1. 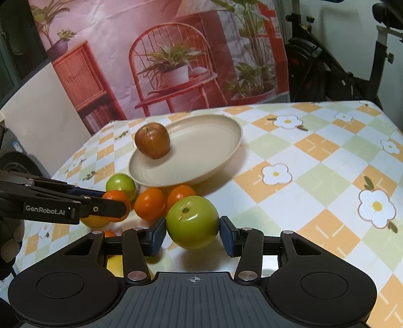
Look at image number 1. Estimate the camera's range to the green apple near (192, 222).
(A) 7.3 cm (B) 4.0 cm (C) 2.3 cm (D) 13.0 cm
(D) 13.0 cm
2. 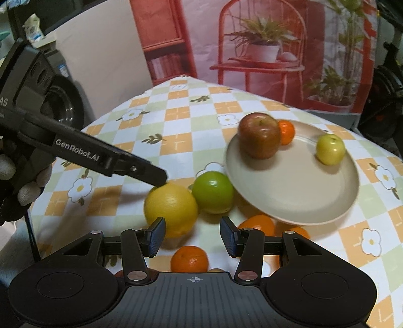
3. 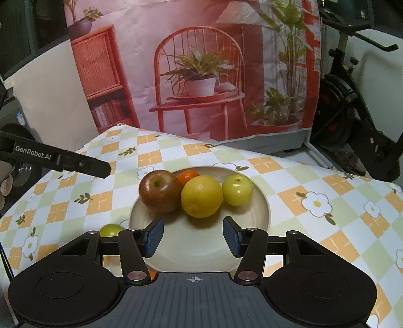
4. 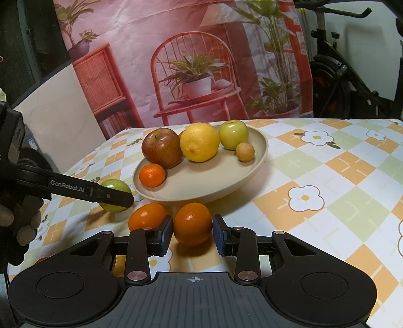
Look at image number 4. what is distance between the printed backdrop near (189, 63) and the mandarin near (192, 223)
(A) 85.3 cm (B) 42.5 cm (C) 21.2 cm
(A) 85.3 cm
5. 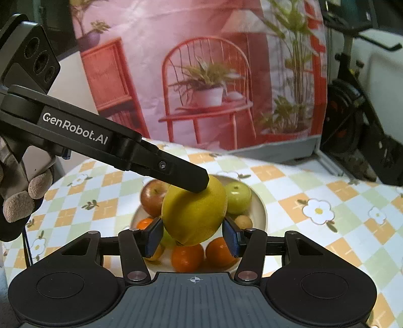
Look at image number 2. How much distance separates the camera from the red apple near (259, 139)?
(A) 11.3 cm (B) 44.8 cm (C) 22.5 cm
(C) 22.5 cm
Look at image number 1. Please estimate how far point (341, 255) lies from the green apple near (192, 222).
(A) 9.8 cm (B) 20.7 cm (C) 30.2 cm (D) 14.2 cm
(D) 14.2 cm
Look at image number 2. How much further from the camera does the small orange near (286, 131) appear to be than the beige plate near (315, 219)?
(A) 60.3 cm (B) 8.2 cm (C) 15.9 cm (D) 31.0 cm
(B) 8.2 cm
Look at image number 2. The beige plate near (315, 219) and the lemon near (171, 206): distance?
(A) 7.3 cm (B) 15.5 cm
(B) 15.5 cm
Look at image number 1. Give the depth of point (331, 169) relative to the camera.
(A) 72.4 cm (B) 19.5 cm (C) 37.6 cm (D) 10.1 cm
(B) 19.5 cm
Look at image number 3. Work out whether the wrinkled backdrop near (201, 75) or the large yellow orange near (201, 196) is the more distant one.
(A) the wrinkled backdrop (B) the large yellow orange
(A) the wrinkled backdrop
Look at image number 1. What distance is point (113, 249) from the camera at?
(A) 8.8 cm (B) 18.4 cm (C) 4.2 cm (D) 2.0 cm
(A) 8.8 cm
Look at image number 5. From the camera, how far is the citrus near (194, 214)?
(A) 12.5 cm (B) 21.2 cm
(A) 12.5 cm
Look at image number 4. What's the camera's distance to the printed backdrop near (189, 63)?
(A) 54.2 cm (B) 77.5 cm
(B) 77.5 cm
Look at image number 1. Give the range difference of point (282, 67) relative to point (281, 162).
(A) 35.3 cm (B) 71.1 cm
(B) 71.1 cm
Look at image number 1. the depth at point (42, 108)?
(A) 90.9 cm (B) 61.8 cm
(A) 90.9 cm
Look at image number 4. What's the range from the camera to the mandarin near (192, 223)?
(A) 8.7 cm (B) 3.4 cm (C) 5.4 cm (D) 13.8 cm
(D) 13.8 cm
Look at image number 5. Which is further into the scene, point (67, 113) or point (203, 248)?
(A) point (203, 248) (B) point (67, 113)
(A) point (203, 248)
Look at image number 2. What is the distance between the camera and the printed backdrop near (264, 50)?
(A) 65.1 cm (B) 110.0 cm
(A) 65.1 cm
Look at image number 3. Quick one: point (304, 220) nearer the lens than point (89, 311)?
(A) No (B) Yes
(A) No
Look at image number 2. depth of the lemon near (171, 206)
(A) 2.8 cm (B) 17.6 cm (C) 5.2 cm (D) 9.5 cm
(B) 17.6 cm
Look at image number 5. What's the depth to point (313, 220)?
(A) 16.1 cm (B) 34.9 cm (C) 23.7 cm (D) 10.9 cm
(C) 23.7 cm
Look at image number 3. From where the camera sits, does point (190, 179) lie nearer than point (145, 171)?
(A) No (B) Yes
(B) Yes
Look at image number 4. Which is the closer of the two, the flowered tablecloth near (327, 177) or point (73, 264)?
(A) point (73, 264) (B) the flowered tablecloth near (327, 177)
(A) point (73, 264)
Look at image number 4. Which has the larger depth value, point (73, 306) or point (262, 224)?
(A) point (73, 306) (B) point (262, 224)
(B) point (262, 224)
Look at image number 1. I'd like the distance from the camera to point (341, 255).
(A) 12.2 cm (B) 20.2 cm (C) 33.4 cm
(A) 12.2 cm
